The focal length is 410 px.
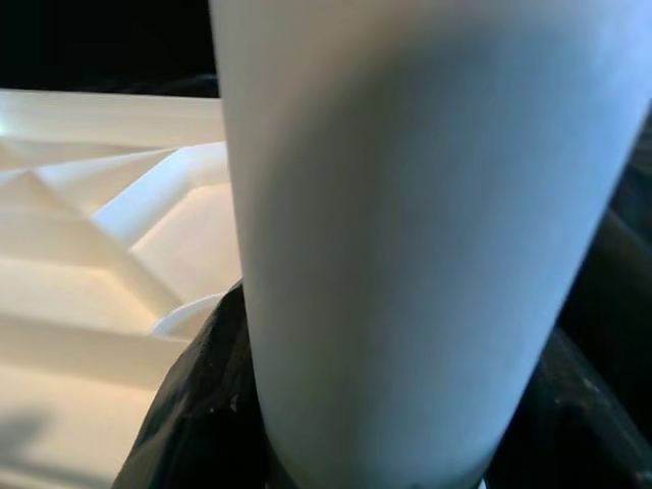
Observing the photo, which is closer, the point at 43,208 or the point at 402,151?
the point at 402,151

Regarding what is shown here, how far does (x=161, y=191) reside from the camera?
0.835ft

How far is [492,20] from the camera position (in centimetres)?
3.9

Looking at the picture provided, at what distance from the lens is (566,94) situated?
0.042m

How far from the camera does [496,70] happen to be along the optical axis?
0.134 feet

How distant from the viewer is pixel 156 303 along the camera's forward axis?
0.176 m

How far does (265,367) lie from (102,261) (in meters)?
0.174

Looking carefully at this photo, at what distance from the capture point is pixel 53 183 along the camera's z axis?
0.247 m

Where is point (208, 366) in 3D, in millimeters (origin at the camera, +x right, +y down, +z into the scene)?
(-17, 19, 60)

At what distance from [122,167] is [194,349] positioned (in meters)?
0.238

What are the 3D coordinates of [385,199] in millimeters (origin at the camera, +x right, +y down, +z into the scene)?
(7, -5, 47)

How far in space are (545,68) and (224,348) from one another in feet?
0.180

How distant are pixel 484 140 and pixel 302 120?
0.78 inches

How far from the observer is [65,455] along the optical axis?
0.113m

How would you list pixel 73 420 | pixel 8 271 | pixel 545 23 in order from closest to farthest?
pixel 545 23 < pixel 73 420 < pixel 8 271

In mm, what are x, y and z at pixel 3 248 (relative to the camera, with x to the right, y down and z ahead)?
(-165, 5, 208)

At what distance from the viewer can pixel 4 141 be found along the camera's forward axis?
12.46 inches

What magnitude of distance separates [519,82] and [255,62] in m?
0.029

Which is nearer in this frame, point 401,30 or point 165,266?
point 401,30

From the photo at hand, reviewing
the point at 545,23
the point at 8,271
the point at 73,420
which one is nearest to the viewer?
the point at 545,23

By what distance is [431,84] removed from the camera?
41 mm

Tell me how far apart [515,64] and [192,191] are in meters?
0.253

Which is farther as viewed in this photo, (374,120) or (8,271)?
(8,271)
